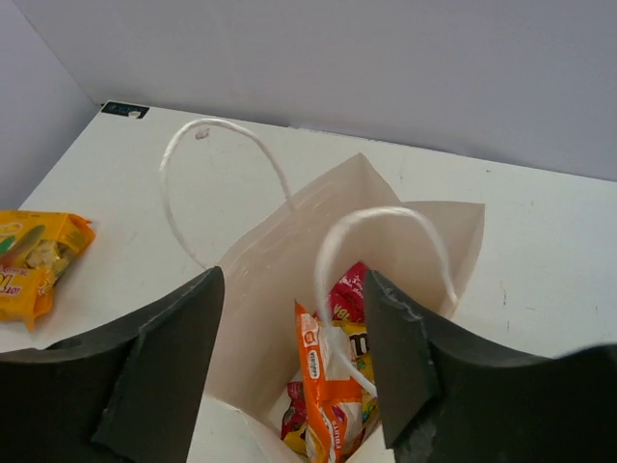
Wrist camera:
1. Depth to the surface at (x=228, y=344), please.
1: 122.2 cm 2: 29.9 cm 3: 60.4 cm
2
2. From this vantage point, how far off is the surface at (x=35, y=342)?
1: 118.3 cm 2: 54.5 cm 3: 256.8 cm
2
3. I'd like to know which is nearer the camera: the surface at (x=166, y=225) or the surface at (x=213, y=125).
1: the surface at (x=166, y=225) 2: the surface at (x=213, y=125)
1
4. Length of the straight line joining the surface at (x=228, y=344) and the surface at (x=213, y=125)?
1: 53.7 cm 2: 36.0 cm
1
